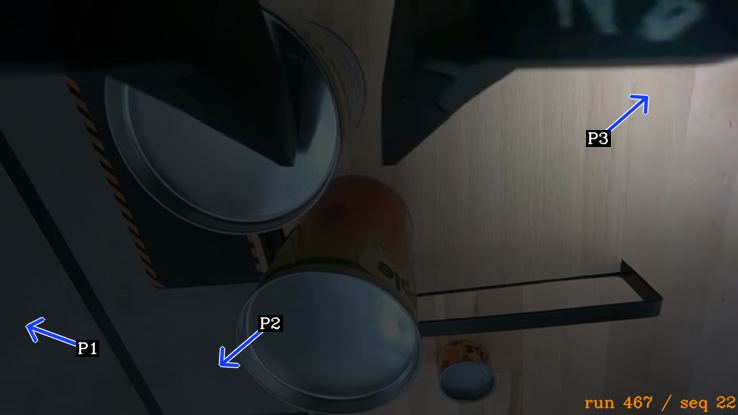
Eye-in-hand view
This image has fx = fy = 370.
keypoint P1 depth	1.66 m
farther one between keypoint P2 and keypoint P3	keypoint P2
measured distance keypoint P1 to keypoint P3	2.32 m
